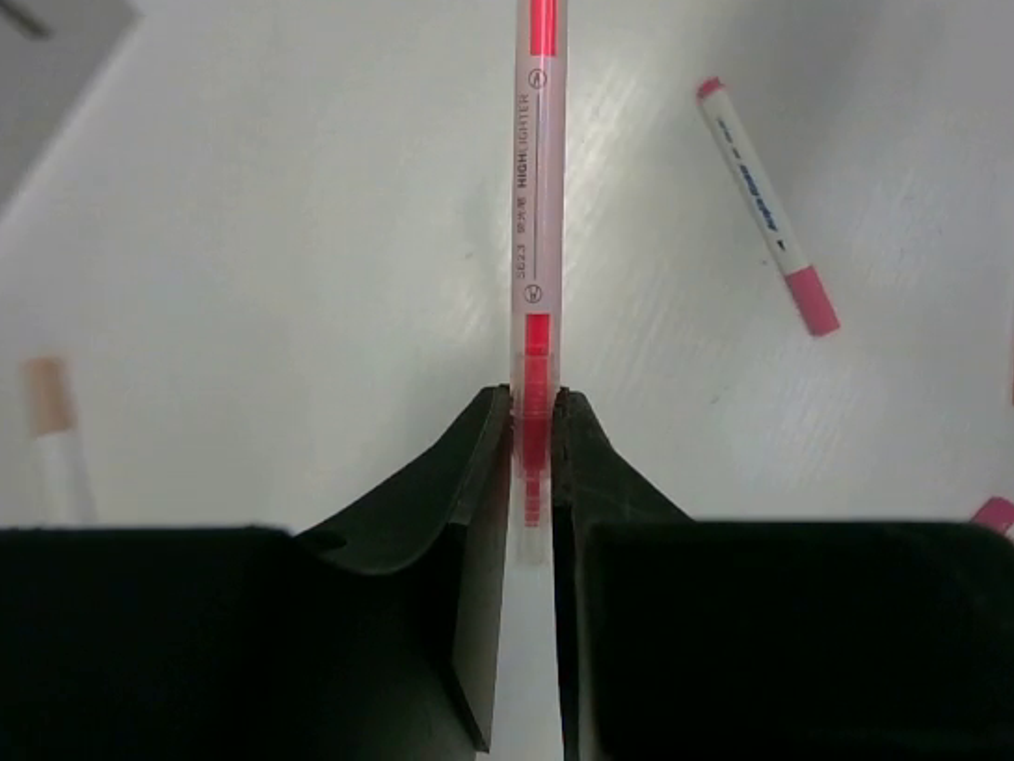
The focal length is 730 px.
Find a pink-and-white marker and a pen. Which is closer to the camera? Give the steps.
Pink-and-white marker: pixel (804, 285), depth ≈ 31.8 cm
Pen: pixel (540, 101), depth ≈ 13.6 cm
Depths: 13.6 < 31.8
Answer: pen
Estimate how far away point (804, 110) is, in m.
0.329
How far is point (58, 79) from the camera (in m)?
0.278
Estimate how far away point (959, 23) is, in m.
0.340
